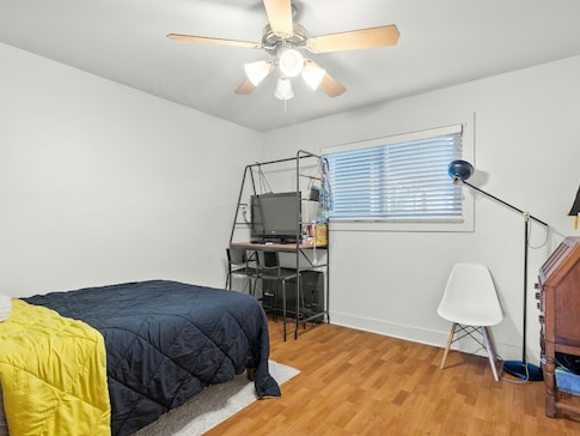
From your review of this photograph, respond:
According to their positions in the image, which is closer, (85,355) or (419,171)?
(85,355)

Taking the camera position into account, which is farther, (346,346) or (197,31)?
(346,346)

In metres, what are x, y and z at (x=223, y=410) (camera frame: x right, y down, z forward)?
(-0.40, 1.18, 1.95)

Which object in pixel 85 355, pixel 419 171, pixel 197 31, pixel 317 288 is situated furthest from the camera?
pixel 317 288

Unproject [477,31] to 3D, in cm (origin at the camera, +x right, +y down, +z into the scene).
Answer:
(123, -121, 207)

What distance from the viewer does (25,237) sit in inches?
96.5

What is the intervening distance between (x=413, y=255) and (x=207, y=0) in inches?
102

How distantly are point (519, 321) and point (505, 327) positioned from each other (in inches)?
4.7

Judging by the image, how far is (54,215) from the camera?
8.52 feet

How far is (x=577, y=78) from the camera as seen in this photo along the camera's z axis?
2305 millimetres

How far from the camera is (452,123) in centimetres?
285

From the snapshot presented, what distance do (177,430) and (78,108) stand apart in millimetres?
2550

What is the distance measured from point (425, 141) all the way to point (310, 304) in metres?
2.12

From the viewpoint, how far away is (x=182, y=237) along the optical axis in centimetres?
349

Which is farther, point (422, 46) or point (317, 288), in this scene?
point (317, 288)

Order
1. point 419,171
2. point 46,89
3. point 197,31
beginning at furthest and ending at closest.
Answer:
point 419,171
point 46,89
point 197,31

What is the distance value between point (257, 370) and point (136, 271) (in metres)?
1.63

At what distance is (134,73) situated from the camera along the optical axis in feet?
9.17

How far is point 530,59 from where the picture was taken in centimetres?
238

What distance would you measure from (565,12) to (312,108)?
215 cm

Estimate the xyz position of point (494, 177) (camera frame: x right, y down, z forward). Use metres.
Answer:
(1.73, -0.33, 2.63)

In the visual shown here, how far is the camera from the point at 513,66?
2.50 meters

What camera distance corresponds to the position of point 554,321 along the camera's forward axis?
70.8 inches
